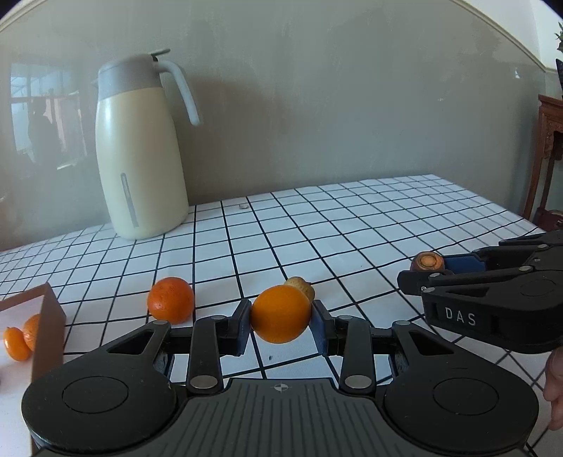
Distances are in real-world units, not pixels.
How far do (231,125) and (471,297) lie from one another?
1.512ft

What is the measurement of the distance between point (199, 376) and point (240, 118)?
1.531 ft

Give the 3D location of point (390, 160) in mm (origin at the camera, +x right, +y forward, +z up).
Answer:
(255, 562, 194)

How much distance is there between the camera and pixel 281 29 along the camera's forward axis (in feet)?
1.236

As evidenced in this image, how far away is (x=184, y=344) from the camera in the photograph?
91 mm

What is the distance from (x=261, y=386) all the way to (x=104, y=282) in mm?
301

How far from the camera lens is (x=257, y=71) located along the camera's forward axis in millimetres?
409

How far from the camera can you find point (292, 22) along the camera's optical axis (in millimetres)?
373

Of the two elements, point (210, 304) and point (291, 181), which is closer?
point (210, 304)

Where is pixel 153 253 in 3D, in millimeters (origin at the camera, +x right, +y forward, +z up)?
(-173, 326, -15)

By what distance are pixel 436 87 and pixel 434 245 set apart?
490 millimetres

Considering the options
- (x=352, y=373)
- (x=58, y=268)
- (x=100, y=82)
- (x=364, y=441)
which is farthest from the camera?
(x=58, y=268)

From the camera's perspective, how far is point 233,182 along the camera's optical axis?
495 mm

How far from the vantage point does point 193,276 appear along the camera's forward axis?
0.917 feet

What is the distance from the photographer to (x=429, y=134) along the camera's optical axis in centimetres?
55.7

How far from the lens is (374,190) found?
49.0 centimetres

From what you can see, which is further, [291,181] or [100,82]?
[291,181]

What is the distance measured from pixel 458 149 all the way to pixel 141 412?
838mm

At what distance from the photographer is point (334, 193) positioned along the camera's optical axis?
1.584 feet

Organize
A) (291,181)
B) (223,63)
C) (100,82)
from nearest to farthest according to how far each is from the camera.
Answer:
(100,82), (223,63), (291,181)

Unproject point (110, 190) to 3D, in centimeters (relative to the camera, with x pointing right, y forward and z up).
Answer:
(-24.8, 31.8, 7.6)

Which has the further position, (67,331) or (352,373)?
(67,331)

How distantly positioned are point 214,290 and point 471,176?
822 millimetres
